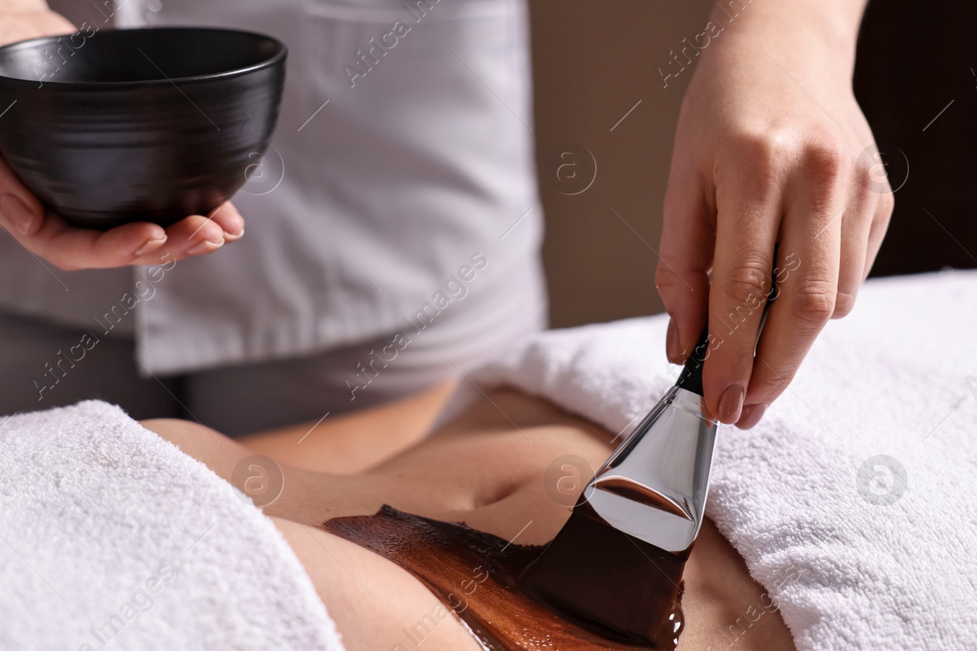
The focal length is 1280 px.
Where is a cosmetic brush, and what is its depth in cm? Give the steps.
Position in the image: (636, 520)
Endpoints: (582, 624), (774, 276)
Size in pixels = sqrt((774 - 582)^2 + (624 - 276)^2) = 397 px
Real size ≈ 15.5 cm
Depth = focal length * real size / size in pixels = 1280 * 15.5 / 397 = 50.0 cm
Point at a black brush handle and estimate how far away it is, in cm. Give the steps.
Position in the image: (703, 345)
Endpoints: (679, 387), (778, 248)
Size in pixels = sqrt((778 - 679)^2 + (387 - 248)^2) = 171 px
Real size ≈ 6.7 cm
Depth = focal length * real size / size in pixels = 1280 * 6.7 / 171 = 50.2 cm
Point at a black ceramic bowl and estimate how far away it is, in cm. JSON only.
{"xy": [133, 117], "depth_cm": 45.7}
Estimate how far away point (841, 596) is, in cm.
47.2
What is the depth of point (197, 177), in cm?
48.2
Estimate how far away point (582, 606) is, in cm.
48.9
